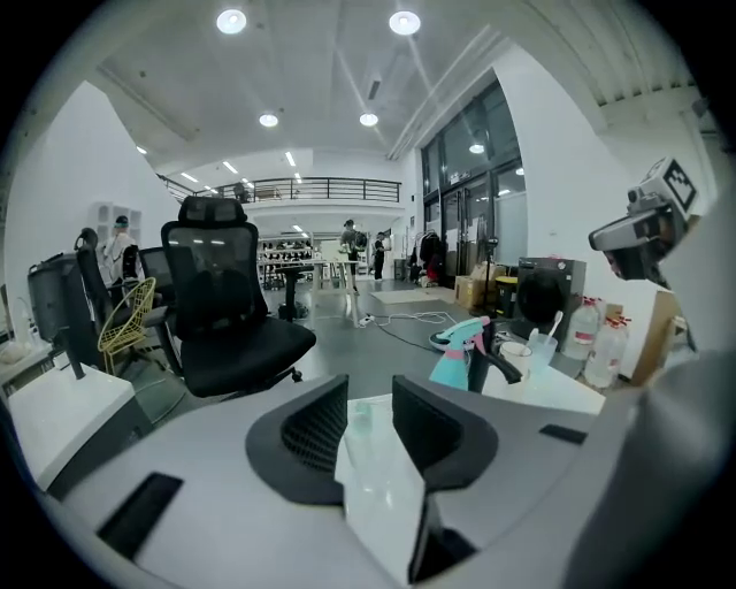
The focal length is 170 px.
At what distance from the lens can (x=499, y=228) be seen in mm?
2725

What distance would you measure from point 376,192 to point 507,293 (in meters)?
5.378

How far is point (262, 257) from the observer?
5.322m

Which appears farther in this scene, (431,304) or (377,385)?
(431,304)

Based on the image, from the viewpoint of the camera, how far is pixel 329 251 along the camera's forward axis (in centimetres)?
199.2

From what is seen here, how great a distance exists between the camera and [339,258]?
5.874ft

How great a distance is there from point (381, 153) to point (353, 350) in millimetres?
6922

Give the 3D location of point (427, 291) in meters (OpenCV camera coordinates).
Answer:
(1.300, -0.056, 3.913)

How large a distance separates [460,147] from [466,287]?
363.2cm

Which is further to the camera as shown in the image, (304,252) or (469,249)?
(304,252)

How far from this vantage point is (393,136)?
459.1 cm

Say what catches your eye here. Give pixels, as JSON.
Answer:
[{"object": "toothbrush", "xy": [554, 327]}, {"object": "cup", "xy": [543, 349]}]

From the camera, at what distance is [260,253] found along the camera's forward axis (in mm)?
5232

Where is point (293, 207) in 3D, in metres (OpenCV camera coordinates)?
(-2.532, -2.842, 5.098)

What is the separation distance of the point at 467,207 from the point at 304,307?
3.950 meters

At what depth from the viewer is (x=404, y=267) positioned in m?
5.601

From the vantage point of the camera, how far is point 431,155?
4.390 m

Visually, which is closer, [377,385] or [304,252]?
[377,385]
